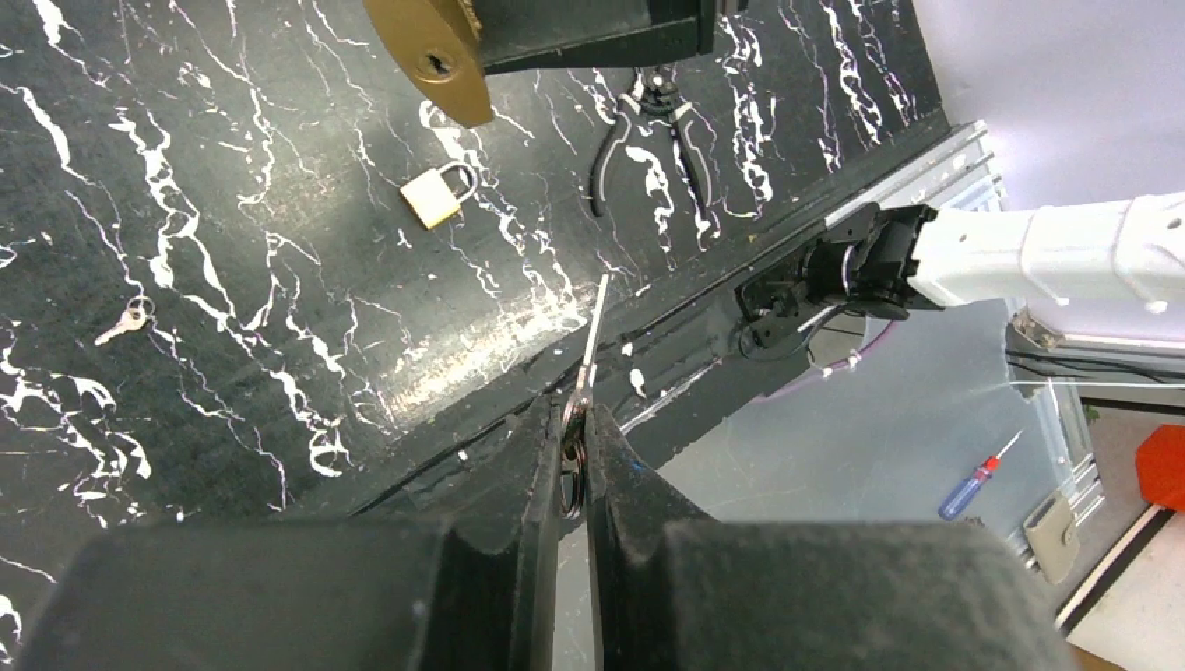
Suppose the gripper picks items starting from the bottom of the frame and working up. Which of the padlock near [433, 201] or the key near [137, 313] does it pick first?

The key

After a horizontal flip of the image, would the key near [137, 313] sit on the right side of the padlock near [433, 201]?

Yes

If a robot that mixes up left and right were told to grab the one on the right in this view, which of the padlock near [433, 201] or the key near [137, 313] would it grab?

The key

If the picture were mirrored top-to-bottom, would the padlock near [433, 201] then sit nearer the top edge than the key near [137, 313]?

No

